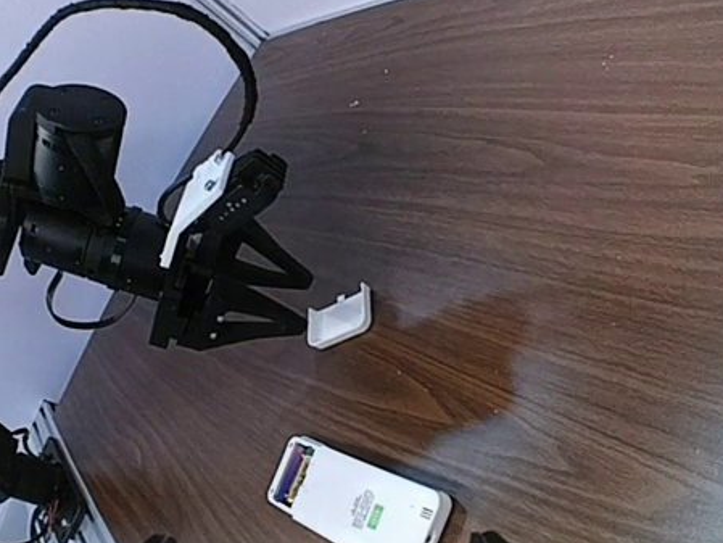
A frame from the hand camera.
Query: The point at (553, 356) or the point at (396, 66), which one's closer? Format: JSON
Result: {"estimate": "point at (553, 356)"}
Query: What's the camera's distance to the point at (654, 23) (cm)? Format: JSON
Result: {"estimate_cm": 35}
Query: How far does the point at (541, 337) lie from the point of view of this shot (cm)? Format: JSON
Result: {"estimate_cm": 31}
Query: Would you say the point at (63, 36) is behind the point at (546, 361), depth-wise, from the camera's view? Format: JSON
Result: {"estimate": true}
